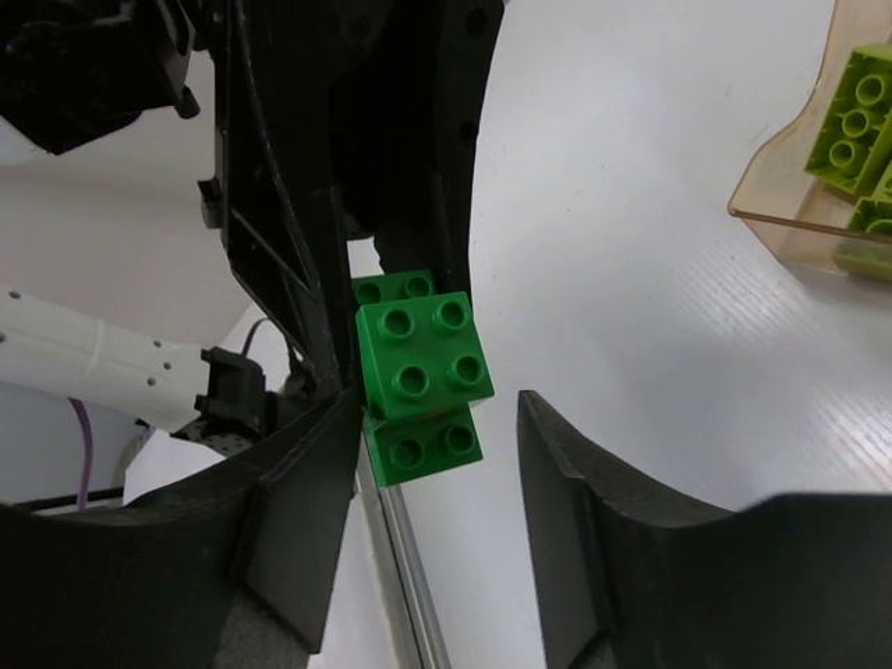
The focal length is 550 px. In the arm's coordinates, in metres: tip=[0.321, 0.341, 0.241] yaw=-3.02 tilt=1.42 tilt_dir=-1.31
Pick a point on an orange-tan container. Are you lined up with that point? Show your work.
Orange-tan container: pixel (786, 229)
Spot straight below the gripper: (436, 400)
Offset right in the image ≈ 0.075 m
Offset up in the image ≈ 0.112 m
Image right, in the arm's axes = (cos(yaw), sin(yaw)) = (cos(-3.02), sin(-3.02)) = (-0.993, -0.121)
Image up, in the arm's axes = (-sin(yaw), cos(yaw)) = (0.121, -0.993)
Move = offset right * image right + offset up * image up = 0.075 * (-0.993, -0.121) + 0.112 * (0.121, -0.993) = (-0.061, -0.120) m
Goal = tip + move = (0.321, 0.341) + (-0.061, -0.120) = (0.260, 0.221) m
Length of the move = sqrt((-0.061)^2 + (-0.120)^2) = 0.135 m
Lined up (within 0.02 m)? 0.135 >= 0.02, so no
